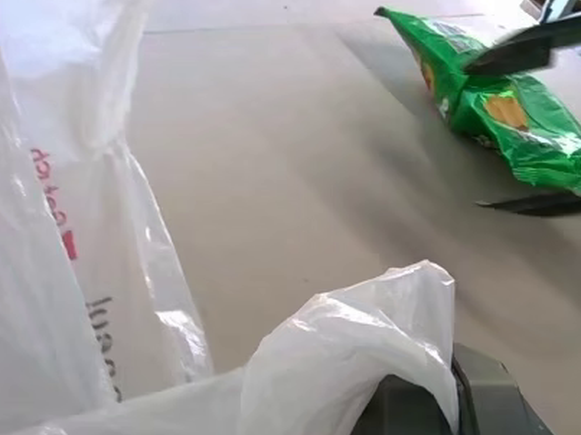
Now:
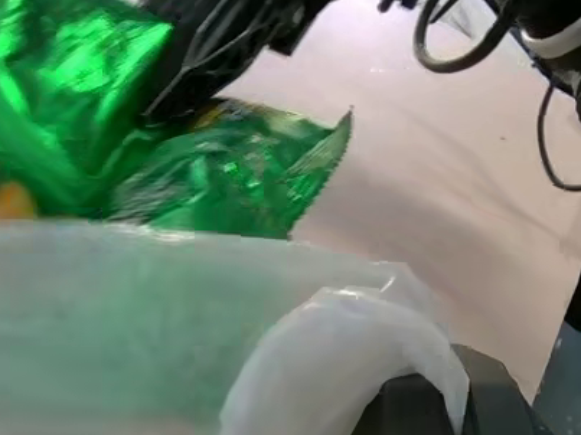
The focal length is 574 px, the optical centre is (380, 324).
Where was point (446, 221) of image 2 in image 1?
out of view
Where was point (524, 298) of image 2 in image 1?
out of view
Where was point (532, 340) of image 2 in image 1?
out of view
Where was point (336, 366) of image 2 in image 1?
moved
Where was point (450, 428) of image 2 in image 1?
on the gripper
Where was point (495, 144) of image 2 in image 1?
out of view
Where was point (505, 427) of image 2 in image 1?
on the gripper
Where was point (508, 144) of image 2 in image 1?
out of view
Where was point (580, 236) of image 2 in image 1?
out of view
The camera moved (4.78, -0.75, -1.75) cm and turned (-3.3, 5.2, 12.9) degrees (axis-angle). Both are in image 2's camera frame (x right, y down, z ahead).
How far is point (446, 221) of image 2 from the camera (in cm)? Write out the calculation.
Same point in image 1: out of view, so can't triangulate
Depth by eye ≈ 39.6 cm
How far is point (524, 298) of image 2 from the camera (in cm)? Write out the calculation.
Same point in image 1: out of view, so can't triangulate
Depth by eye ≈ 36.4 cm
